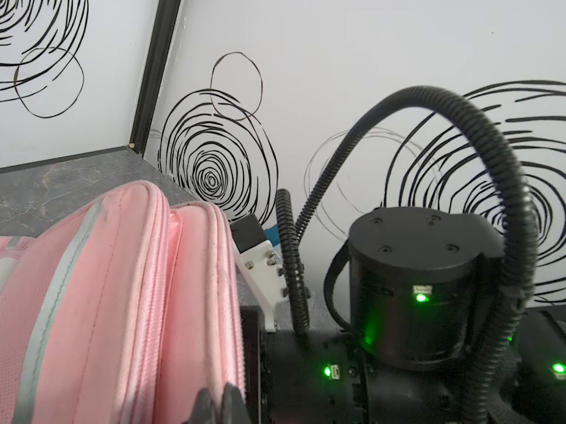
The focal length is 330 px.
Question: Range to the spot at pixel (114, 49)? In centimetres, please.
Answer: 57.6 cm

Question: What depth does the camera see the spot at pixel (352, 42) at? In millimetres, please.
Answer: 536 mm

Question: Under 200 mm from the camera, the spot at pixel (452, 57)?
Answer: no

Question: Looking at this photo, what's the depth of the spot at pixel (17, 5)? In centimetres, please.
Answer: 40.3 cm

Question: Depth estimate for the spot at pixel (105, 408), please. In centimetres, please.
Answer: 9.2 cm

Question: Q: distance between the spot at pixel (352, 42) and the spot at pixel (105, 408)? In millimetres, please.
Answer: 559 mm

